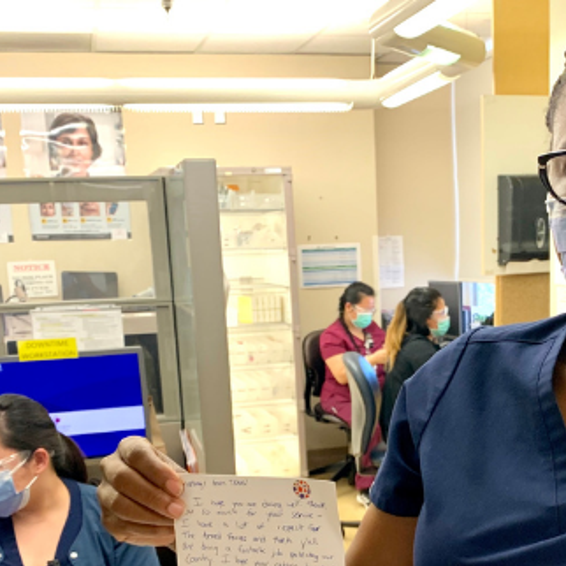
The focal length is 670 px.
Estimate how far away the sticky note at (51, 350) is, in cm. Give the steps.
Opposite edges: (17, 351), (77, 347)
True size ≈ 21.4 cm
Apparent size = sqrt((77 - 17)^2 + (351 - 347)^2) = 60 px
Distance from the camera = focal length * true size / apparent size = 670 * 21.4 / 60 = 239.0 cm
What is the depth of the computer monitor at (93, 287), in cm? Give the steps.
Opposite edges: (61, 285), (118, 283)
True size ≈ 39.0 cm
Apparent size = sqrt((118 - 61)^2 + (285 - 283)^2) = 57 px
Distance from the camera = focal length * true size / apparent size = 670 * 39.0 / 57 = 458.4 cm
